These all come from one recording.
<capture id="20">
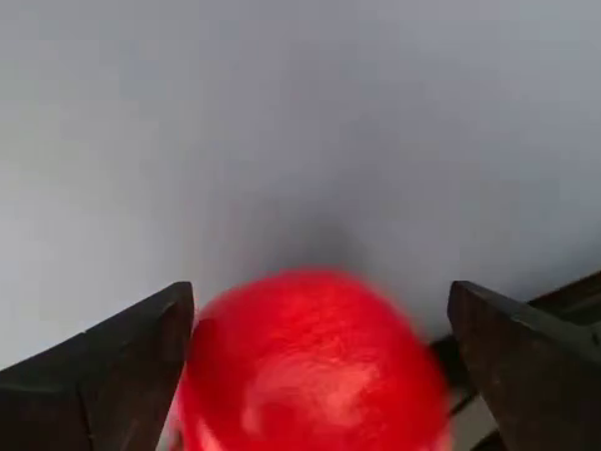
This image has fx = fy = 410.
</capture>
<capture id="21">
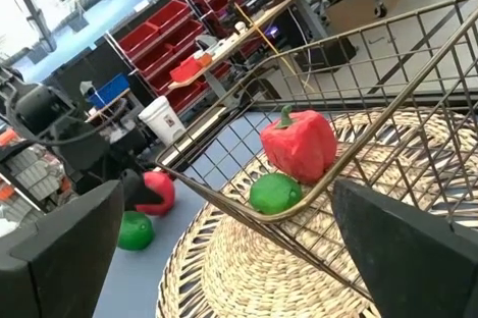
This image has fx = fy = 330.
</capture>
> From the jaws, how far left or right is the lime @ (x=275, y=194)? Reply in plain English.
Approximately 2.8 in right.
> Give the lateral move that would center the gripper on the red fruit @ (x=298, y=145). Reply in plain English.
3.9 in right.
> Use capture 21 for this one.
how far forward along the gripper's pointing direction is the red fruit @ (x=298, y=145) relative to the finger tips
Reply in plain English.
Around 9.2 in to go.
